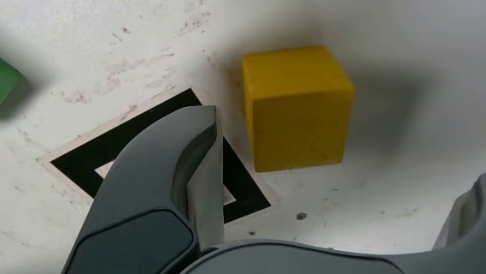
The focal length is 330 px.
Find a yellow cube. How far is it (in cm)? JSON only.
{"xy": [299, 91], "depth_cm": 12.8}
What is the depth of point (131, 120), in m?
0.18
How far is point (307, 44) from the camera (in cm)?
15.3
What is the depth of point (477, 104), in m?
0.18
